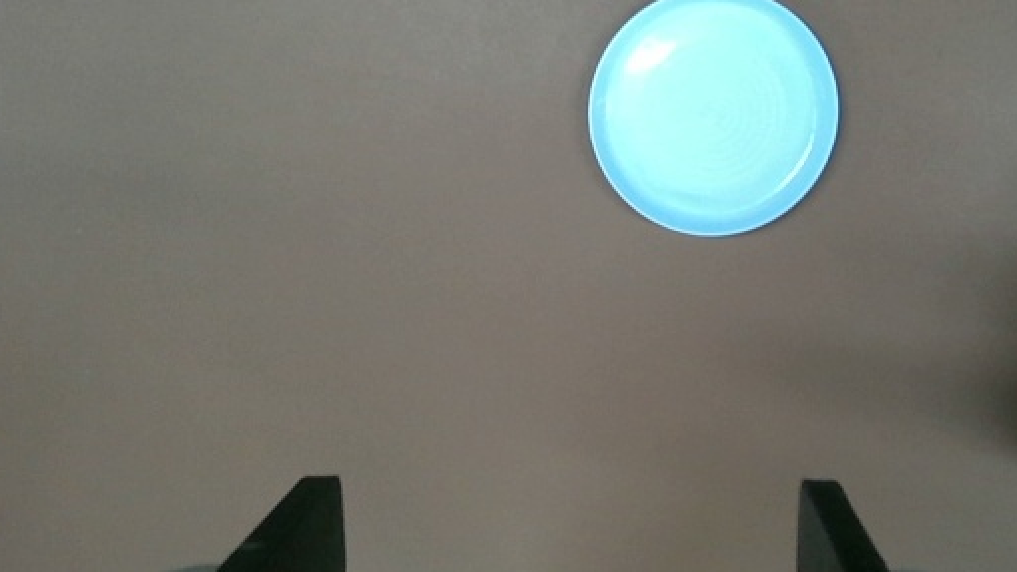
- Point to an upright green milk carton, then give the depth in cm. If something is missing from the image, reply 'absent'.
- absent
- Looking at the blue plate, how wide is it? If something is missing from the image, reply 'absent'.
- I'd estimate 18.5 centimeters.
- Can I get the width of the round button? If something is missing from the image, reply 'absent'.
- absent
